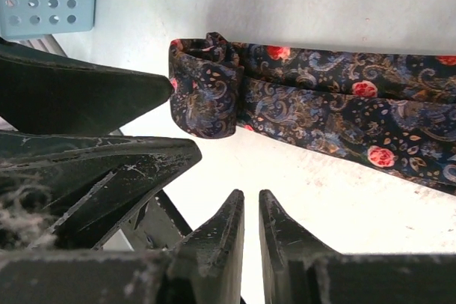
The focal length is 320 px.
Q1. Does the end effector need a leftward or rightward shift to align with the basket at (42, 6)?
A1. left

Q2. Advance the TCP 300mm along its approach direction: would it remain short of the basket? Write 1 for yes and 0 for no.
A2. 0

